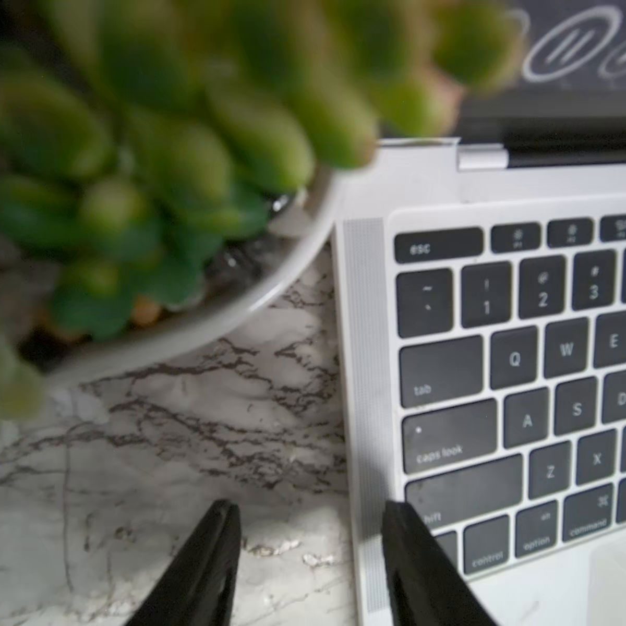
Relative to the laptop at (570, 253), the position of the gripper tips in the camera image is lower.
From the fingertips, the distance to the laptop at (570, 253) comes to 4.2 in.
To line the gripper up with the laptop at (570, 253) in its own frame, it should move 3.1 in to the right and 2.2 in up.
